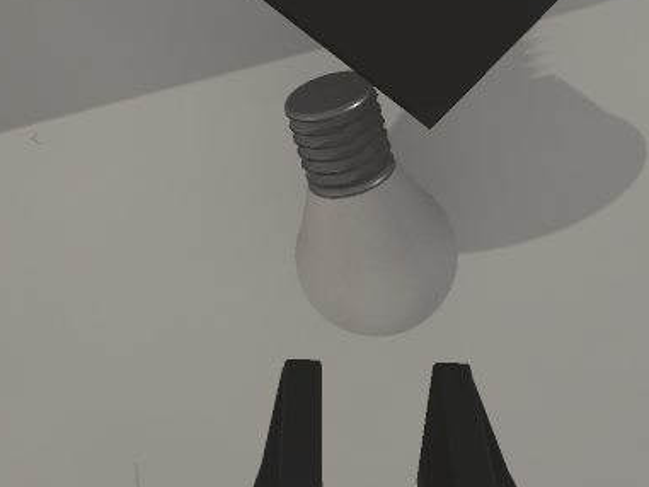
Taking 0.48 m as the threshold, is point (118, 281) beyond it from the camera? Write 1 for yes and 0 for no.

0

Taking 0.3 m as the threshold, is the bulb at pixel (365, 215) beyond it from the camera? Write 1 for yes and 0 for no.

0

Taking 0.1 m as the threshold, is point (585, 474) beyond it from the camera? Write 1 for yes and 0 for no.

1

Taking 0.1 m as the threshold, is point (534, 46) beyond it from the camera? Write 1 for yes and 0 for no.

1

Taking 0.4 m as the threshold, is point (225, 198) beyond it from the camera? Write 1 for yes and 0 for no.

0

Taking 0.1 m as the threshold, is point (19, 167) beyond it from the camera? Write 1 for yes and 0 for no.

1

